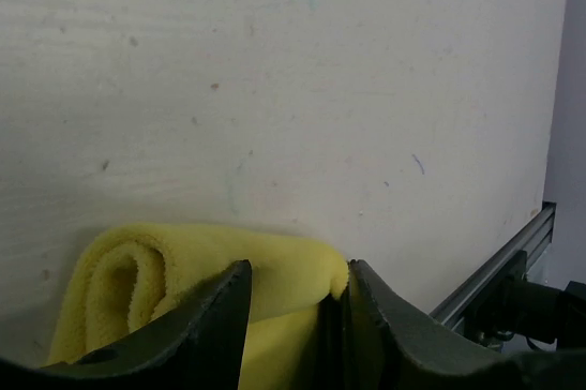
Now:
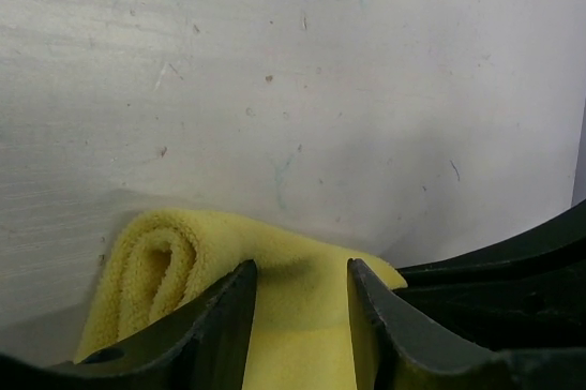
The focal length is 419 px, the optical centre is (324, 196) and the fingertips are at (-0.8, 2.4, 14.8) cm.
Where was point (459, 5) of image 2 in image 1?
[417, 1]
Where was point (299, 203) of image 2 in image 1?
[252, 206]
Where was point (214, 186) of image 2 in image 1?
[161, 196]
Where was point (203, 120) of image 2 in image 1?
[146, 131]
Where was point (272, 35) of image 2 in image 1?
[216, 43]
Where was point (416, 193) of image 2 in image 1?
[377, 189]
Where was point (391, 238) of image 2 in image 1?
[352, 234]
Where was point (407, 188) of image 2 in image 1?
[368, 184]
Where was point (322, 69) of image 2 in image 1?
[272, 73]
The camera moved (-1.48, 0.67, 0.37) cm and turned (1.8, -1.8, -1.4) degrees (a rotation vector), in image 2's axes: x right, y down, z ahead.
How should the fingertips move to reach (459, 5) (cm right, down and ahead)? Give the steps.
Same point in image 1: (417, 1)
Lens distortion: small
With the camera's turn undone = (417, 1) rotated by (-1.8, 1.8, 1.4) degrees = (434, 18)
Parallax in x = 434 − 459 = -25 px
Pixels from centre = 434 − 324 = 110 px
Depth = (focal length × move right − pixels from centre × move ahead) / parallax = (419 × (-1.48) − 110 × 0.37) / (-25) = (-620.12 − 40.7) / (-25) = -660.82 / (-25) = 26.4 cm
Right of the camera = (x − centre x) × depth / focal length = (459 − 324) × 26.4 / 419 = 8.5 cm
Down from the camera = (y − centre y) × depth / focal length = (5 − 196) × 26.4 / 419 = -12.0 cm
From the fingertips = (right, down, depth) − fingertips = (8.5, -12.0, 26.4) − (-0.8, 2.4, 14.8) = (9.3, -14.4, 11.6) cm
Between the fingers? no
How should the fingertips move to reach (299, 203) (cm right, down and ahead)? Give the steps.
Same point in image 1: (252, 206)
Lens distortion: small
With the camera's turn undone = (252, 206) rotated by (-1.8, 1.8, 1.4) degrees = (265, 218)
Parallax in x = 265 − 299 = -34 px
Pixels from centre = 265 − 324 = -59 px
Depth = (focal length × move right − pixels from centre × move ahead) / parallax = (419 × (-1.48) − (-59) × 0.37) / (-34) = (-620.12 − (-21.83)) / (-34) = -598.29 / (-34) = 17.6 cm
Right of the camera = (x − centre x) × depth / focal length = (299 − 324) × 17.6 / 419 = -1.1 cm
Down from the camera = (y − centre y) × depth / focal length = (203 − 196) × 17.6 / 419 = 0.3 cm
From the fingertips = (right, down, depth) − fingertips = (-1.1, 0.3, 17.6) − (-0.8, 2.4, 14.8) = (-0.3, -2.1, 2.8) cm
Between the fingers? no
